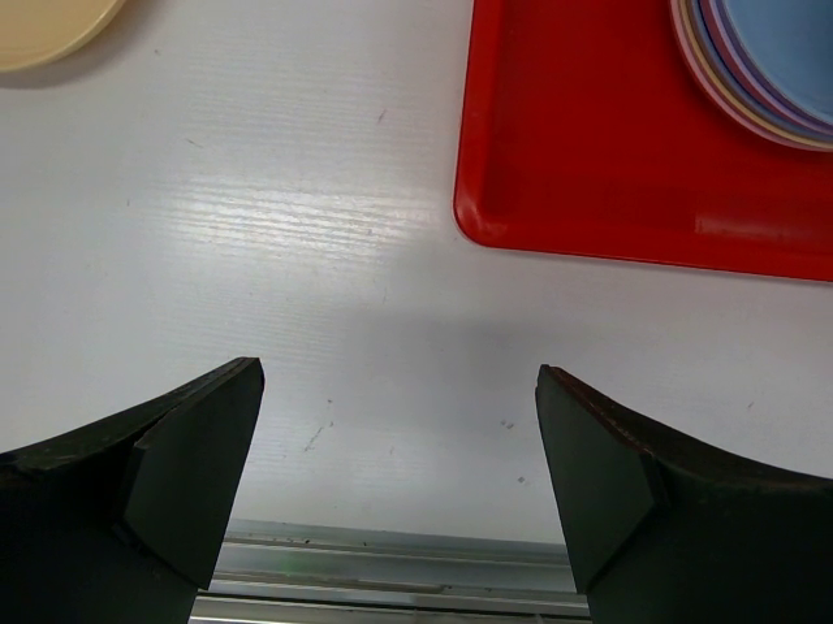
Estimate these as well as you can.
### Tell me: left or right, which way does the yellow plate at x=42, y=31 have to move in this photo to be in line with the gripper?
right

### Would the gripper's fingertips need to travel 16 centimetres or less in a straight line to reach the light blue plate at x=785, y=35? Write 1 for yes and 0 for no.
0

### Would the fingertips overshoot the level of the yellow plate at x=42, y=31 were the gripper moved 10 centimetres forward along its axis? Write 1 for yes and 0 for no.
0

